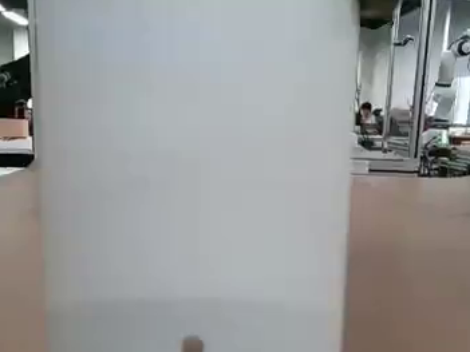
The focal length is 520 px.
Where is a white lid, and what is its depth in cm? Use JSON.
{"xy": [194, 178], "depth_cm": 9.0}
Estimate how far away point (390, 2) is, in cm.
10.2
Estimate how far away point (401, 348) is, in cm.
31.5
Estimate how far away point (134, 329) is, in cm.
9.5
